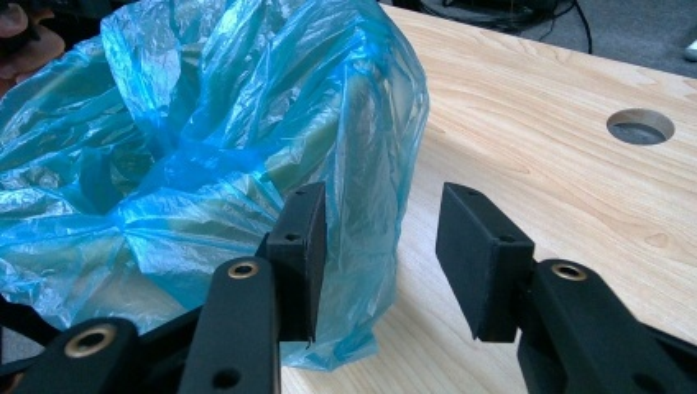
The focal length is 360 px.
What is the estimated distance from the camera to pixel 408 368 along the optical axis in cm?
25.1

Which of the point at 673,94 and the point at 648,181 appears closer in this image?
the point at 648,181

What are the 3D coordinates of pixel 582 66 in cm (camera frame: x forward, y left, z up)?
(39.7, -26.3, 14.6)

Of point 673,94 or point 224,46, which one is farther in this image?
point 673,94

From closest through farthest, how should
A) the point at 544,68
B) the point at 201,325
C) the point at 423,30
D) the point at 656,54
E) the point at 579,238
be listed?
the point at 201,325 → the point at 579,238 → the point at 544,68 → the point at 423,30 → the point at 656,54

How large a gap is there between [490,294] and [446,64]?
1.460 ft

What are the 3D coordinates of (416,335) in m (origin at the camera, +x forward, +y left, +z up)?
(0.264, -0.051, -0.103)

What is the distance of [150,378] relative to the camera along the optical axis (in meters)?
0.059

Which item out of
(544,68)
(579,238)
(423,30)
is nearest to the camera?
(579,238)

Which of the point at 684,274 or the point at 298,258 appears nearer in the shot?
the point at 298,258

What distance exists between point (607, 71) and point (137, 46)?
444mm

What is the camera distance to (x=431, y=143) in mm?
382

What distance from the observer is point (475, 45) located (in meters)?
0.474

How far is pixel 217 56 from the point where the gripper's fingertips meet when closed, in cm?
16.6

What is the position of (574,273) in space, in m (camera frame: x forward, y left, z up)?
(0.067, -0.043, -0.015)

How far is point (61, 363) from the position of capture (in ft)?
0.164

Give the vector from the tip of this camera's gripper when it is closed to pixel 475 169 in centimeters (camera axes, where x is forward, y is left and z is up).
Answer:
(23.3, -11.5, 3.2)

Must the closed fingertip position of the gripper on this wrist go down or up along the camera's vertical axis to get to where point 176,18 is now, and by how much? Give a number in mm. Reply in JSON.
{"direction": "up", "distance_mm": 119}

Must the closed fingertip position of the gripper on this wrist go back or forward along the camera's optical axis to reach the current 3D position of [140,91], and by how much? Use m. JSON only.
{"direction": "forward", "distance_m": 0.106}

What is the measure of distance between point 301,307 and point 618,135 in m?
0.377

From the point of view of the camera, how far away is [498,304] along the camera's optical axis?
7.5cm

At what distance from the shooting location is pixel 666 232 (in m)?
0.264

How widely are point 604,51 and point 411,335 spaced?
1.513 m

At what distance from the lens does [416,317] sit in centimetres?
27.2

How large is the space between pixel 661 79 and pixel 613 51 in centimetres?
121.3

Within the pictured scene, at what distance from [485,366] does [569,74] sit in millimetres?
332

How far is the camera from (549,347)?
0.209 feet
